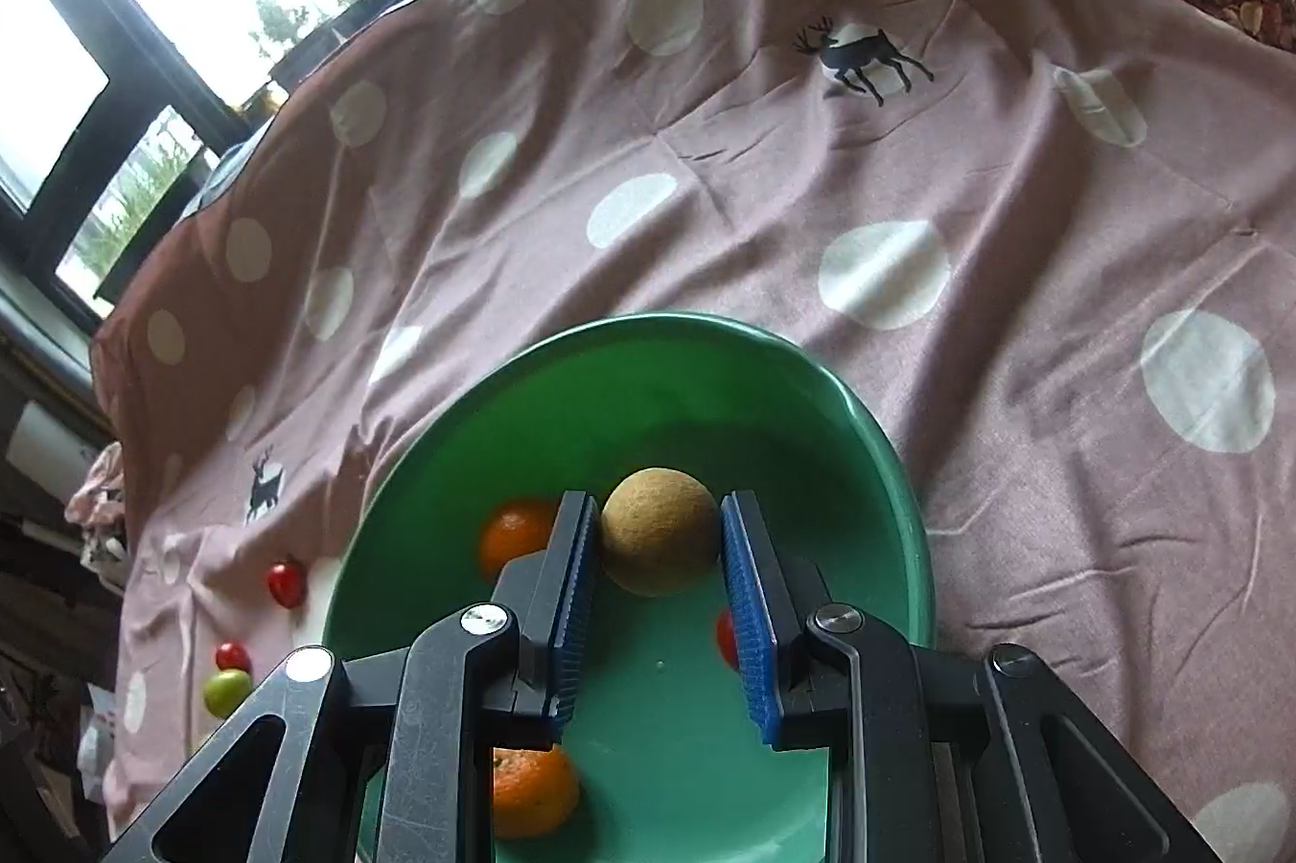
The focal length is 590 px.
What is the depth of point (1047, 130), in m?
0.24
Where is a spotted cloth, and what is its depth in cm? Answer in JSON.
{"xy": [1085, 263], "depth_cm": 21.0}
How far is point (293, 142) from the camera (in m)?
0.50
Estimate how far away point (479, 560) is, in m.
0.21
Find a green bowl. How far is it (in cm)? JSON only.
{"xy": [691, 838], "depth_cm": 14.5}
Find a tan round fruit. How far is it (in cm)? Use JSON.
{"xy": [659, 527], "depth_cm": 10.9}
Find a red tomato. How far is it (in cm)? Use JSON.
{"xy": [287, 579], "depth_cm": 30.8}
